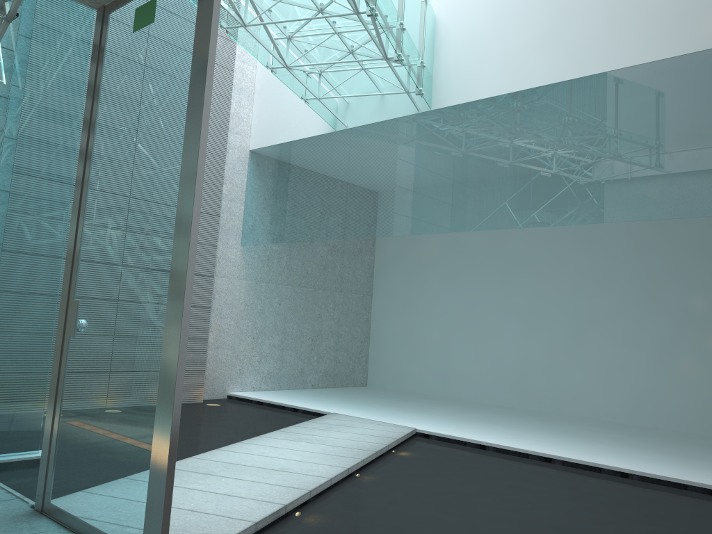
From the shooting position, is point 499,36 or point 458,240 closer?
point 499,36

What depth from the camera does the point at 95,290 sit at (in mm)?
2301

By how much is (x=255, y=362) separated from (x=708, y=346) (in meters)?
4.52

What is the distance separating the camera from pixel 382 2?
3889mm

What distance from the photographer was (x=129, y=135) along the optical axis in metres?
2.30

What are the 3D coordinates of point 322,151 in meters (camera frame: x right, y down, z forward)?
(-0.33, -0.93, 6.09)

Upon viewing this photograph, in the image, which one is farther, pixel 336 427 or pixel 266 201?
pixel 266 201

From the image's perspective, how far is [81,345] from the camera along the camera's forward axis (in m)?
2.31

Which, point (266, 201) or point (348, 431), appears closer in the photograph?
point (348, 431)

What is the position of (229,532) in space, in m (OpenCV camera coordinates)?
(-0.46, 1.04, 2.24)

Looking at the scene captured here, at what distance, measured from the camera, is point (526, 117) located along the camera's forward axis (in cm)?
467

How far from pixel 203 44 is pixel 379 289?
21.2ft

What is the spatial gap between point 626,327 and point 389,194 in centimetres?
282

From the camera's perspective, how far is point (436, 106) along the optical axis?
5.24 meters

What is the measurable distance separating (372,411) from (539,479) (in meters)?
2.32

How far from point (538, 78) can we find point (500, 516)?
317cm

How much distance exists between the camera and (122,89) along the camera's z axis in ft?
7.83

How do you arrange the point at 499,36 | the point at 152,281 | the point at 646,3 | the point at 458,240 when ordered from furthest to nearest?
the point at 458,240 → the point at 499,36 → the point at 646,3 → the point at 152,281

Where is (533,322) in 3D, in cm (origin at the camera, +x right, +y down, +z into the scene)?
(197, 85, 682)

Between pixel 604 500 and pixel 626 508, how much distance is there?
0.46 feet

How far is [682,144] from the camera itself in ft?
12.8

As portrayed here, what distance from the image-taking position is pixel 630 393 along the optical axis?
238 inches

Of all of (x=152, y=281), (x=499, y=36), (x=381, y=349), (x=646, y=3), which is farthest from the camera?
(x=381, y=349)
